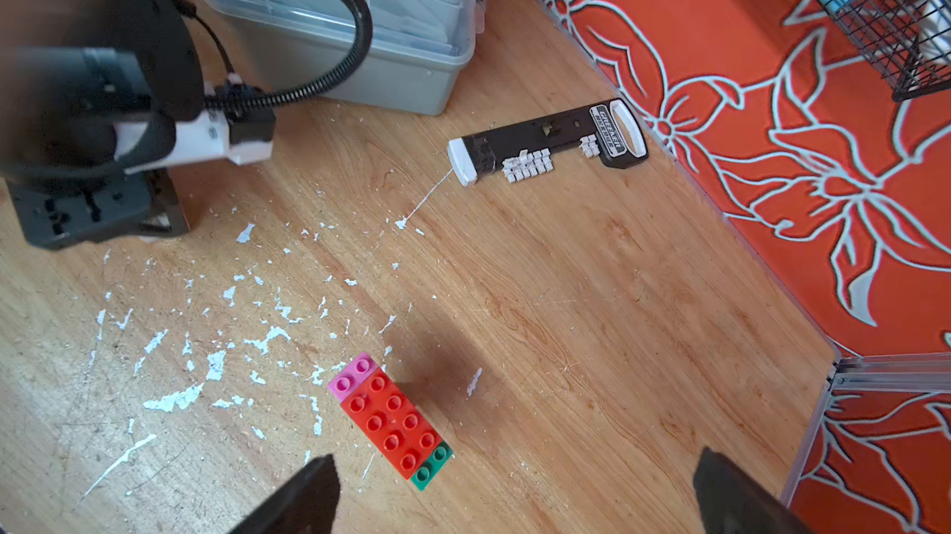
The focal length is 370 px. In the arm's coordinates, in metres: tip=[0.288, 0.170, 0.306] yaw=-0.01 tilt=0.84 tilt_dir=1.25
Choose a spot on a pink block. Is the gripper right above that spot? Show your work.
Pink block: pixel (357, 371)
Where the gripper would land: (435, 425)
Error right in the picture ~ -0.055 m
Error up in the picture ~ 0.032 m
Picture right, in the arm's axes = (cos(yaw), sin(yaw)) = (cos(-0.01), sin(-0.01)) = (1.000, -0.010)
Picture up, in the arm's axes = (-sin(yaw), cos(yaw)) = (0.010, 1.000)
Move = error right * picture right + error up * picture up = -0.055 * (1.000, -0.010) + 0.032 * (0.010, 1.000) = (-0.055, 0.033) m
Goal = tip + move = (0.288, 0.170) + (-0.055, 0.033) = (0.233, 0.203) m
Distance to move = sqrt((-0.055)**2 + 0.033**2) = 0.064 m
Lined up (within 0.02 m)? 0.064 >= 0.02, so no
